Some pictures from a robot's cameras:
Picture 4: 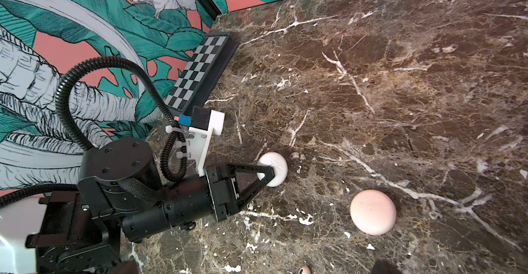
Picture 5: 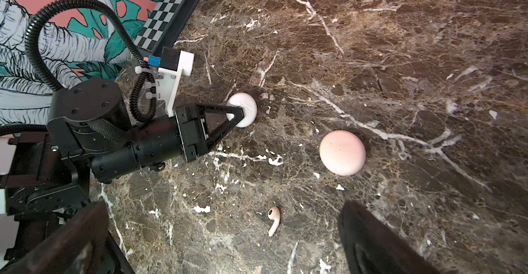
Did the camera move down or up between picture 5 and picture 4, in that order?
up

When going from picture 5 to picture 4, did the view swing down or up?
up

